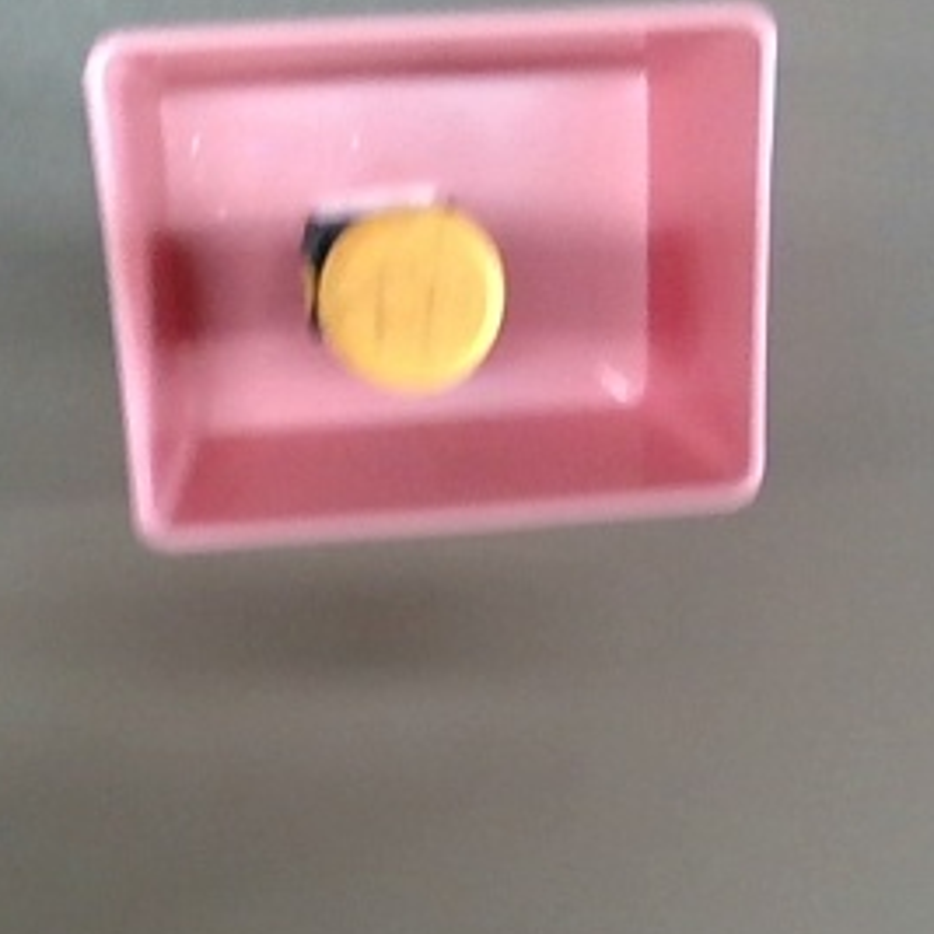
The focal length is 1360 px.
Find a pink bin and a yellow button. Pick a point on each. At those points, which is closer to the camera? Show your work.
Pink bin: pixel (599, 134), depth ≈ 35.0 cm
Yellow button: pixel (414, 274), depth ≈ 27.5 cm
Comparison: 27.5 < 35.0
Closer to the camera: yellow button
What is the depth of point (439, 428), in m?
0.365
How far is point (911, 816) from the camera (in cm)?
42.6
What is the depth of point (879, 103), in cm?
35.8
